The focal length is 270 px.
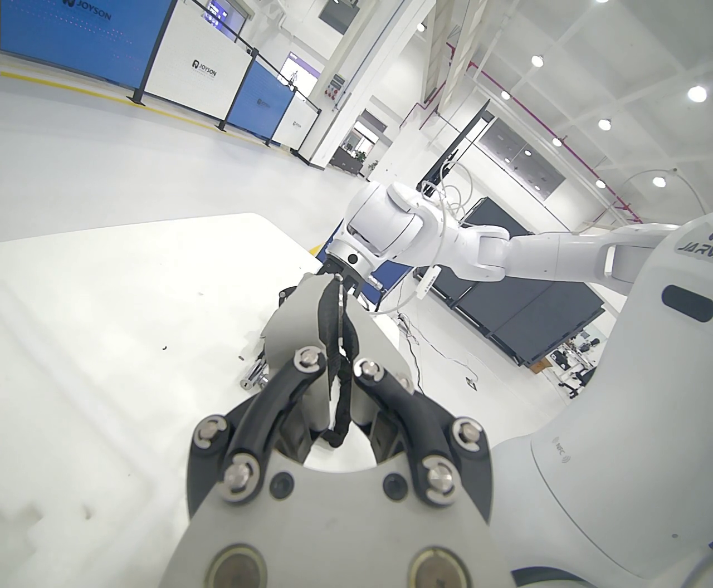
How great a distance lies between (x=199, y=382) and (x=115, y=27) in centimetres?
337.3

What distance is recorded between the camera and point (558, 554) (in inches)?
10.79

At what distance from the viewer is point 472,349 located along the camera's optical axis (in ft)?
11.25

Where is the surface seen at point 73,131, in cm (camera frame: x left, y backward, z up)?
(174.0, -156.8, 109.0)

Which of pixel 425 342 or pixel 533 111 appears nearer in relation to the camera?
pixel 425 342

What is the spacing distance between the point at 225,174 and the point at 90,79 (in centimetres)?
141.3

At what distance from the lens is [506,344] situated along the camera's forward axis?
4.11m

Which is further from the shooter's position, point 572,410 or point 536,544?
point 572,410

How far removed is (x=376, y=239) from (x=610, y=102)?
22.018 ft

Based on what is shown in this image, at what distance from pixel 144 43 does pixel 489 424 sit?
4.65 meters

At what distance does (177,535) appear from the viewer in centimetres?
20.5

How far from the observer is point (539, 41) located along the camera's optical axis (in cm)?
399.8

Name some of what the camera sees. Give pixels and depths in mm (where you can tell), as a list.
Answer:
- chrome lock cylinder (254, 380): 364 mm
- key (340, 286)

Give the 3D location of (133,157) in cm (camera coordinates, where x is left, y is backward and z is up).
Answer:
(148.2, -181.7, 101.5)

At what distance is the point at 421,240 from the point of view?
399 millimetres

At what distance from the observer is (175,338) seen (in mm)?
347

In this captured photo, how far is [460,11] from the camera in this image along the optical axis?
4554 millimetres

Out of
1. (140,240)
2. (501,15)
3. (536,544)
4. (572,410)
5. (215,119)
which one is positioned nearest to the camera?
(536,544)
